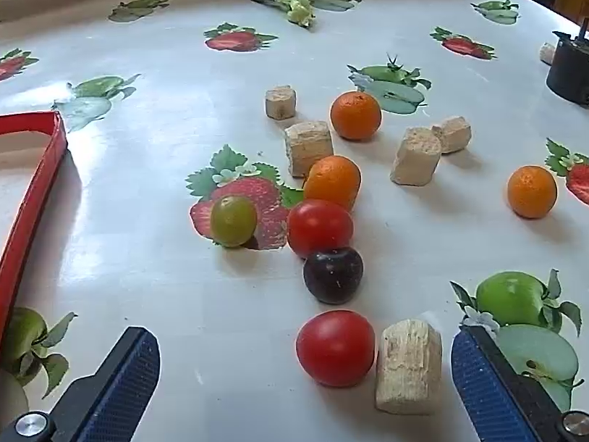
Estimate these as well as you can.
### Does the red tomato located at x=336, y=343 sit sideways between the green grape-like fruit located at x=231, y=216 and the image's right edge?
Yes.

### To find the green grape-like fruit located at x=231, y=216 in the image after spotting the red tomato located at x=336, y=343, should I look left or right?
Left.

